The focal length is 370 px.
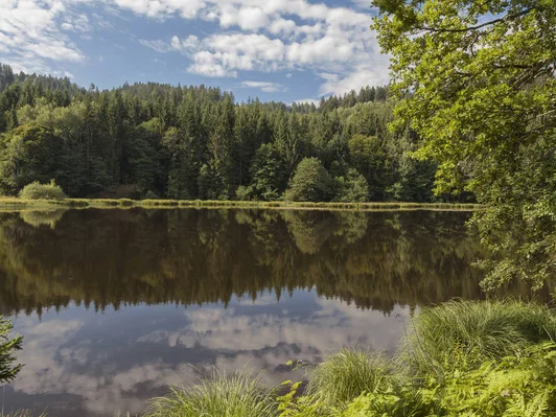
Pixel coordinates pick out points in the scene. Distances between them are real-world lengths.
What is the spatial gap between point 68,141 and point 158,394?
8168 centimetres

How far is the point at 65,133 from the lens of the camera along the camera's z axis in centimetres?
7543

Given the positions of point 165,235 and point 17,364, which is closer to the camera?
point 17,364

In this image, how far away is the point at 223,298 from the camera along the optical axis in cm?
1346

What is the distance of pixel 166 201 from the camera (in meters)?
65.5

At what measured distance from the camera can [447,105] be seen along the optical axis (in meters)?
7.67

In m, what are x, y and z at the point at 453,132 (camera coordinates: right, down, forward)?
(3.38, -1.47, 7.08)

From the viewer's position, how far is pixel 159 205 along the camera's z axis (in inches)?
2524

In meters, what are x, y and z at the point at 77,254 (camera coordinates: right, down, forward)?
(-10.77, 2.48, 20.30)

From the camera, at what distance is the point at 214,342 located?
31.5ft

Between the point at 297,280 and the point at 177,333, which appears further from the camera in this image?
the point at 297,280

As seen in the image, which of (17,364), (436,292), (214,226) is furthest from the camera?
(214,226)

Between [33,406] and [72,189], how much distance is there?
7504 cm

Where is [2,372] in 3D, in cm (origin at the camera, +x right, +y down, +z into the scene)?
(-377, 225, 519)

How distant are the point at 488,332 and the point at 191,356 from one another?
251 inches

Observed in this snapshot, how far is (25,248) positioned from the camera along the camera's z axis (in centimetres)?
2150

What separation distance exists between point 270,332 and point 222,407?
234 inches

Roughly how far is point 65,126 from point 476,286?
267 ft

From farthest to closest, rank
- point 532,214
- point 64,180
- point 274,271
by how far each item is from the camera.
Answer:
point 64,180
point 274,271
point 532,214

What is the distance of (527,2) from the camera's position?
21.9 ft

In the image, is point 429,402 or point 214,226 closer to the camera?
point 429,402

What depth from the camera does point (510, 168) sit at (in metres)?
7.79

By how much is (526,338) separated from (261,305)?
7.97 m
